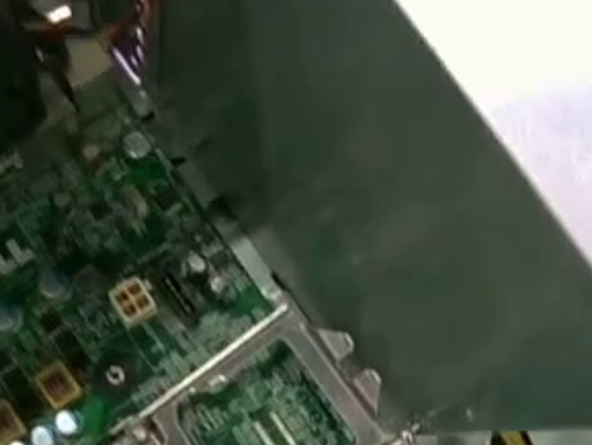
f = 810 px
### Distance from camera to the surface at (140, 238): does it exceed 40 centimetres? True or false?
false

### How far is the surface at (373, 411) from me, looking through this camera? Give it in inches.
About 9.6 inches.

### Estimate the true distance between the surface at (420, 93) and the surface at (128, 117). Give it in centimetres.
The distance is about 14.9 centimetres.

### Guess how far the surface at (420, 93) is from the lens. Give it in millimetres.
Close to 126 millimetres.

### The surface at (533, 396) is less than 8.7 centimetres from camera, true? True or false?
false

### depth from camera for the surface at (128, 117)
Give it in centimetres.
It's about 25.6 centimetres away.

